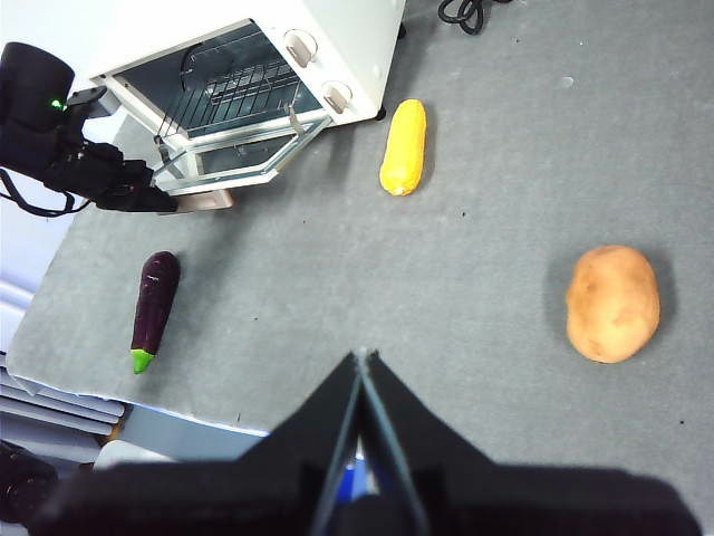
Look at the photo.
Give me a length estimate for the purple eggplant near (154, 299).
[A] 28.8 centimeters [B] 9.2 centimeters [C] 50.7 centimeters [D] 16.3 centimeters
[D] 16.3 centimeters
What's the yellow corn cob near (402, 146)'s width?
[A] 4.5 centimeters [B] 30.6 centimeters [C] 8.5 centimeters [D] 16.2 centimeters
[A] 4.5 centimeters
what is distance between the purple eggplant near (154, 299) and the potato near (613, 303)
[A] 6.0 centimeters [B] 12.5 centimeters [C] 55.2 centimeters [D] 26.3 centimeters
[C] 55.2 centimeters
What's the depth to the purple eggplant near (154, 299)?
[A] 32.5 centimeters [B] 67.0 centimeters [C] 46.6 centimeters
[B] 67.0 centimeters
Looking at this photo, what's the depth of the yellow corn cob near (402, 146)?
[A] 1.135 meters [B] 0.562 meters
[B] 0.562 meters
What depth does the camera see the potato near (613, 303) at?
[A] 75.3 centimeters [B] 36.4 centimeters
[B] 36.4 centimeters
